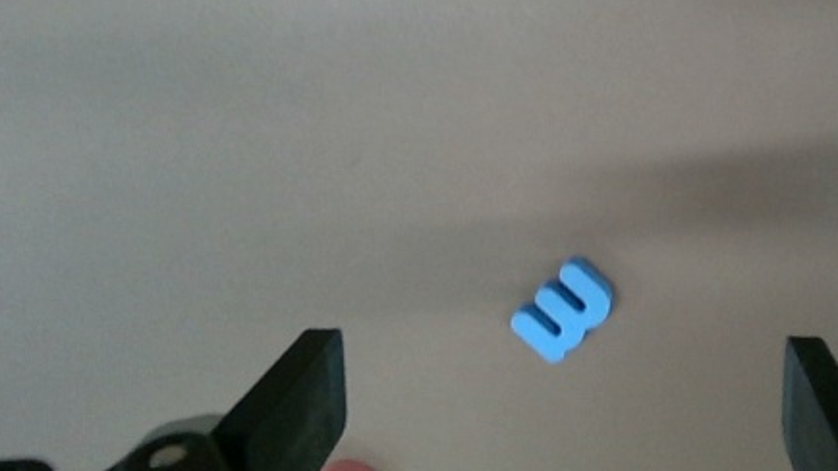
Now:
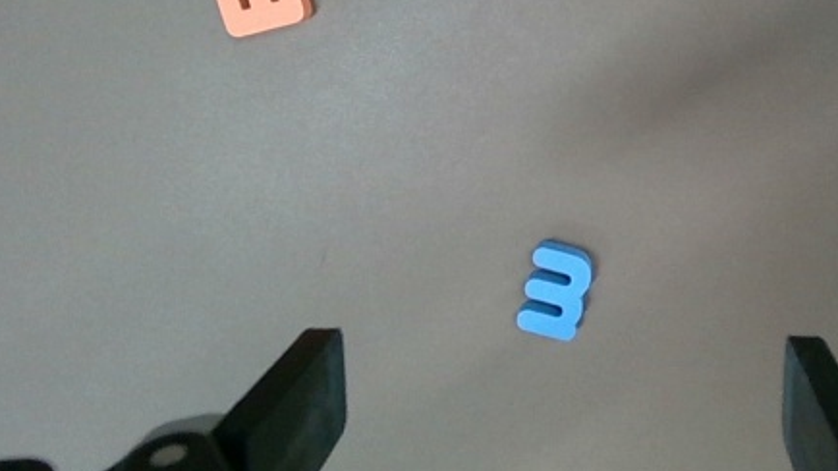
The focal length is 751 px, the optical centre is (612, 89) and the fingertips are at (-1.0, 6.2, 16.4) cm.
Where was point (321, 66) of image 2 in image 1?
out of view
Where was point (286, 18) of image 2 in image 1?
out of view
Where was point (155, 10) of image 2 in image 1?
out of view
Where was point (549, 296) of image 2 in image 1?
[555, 312]
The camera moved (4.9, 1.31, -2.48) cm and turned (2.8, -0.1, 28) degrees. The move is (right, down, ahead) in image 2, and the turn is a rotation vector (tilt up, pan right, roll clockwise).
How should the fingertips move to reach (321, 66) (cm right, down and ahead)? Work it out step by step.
Match in image 1: out of view, so can't triangulate
Estimated depth ≈ 28.9 cm
Right of the camera = (x − centre x) × depth / focal length = (321 − 612) × 28.9 / 751 = -11.2 cm
Down from the camera = (y − centre y) × depth / focal length = (66 − 89) × 28.9 / 751 = -0.9 cm
From the fingertips = (right, down, depth) − fingertips = (-11.2, -0.9, 28.9) − (-1.0, 6.2, 16.4) = (-10.2, -7.1, 12.5) cm
Between the fingers? no
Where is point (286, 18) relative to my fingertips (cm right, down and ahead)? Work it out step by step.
Match in image 1: out of view, so can't triangulate
Estimated depth ≈ 27.9 cm
Right of the camera = (x − centre x) × depth / focal length = (286 − 612) × 27.9 / 751 = -12.1 cm
Down from the camera = (y − centre y) × depth / focal length = (18 − 89) × 27.9 / 751 = -2.6 cm
From the fingertips = (right, down, depth) − fingertips = (-12.1, -2.6, 27.9) − (-1.0, 6.2, 16.4) = (-11.1, -8.8, 11.5) cm
Between the fingers? no
